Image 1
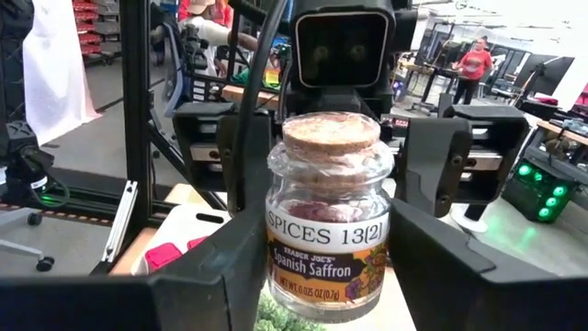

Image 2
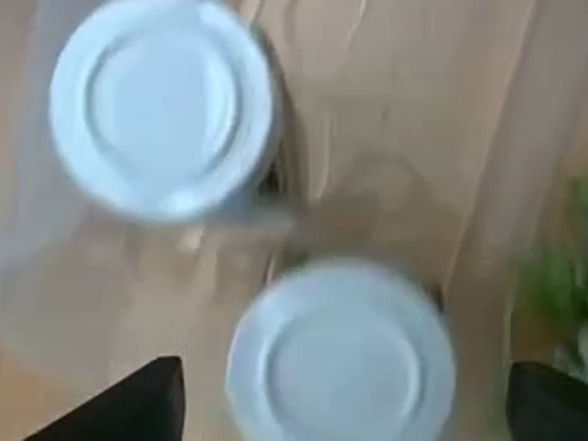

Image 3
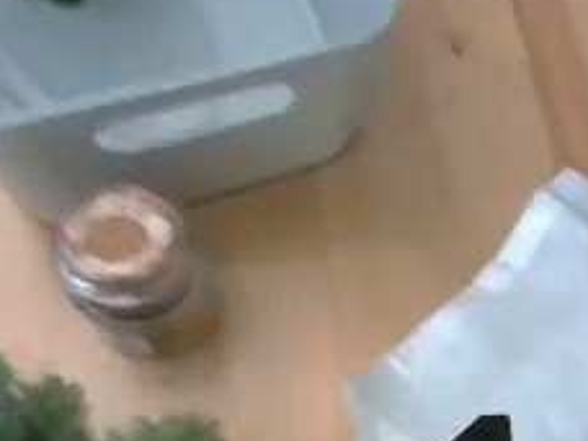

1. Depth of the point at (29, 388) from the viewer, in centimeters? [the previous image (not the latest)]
24.1
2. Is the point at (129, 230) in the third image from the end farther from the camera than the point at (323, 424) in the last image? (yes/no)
yes
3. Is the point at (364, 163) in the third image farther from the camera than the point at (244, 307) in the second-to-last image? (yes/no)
yes
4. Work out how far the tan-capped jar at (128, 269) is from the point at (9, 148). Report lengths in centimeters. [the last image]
4.6
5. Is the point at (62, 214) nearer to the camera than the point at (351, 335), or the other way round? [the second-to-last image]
point at (351, 335)
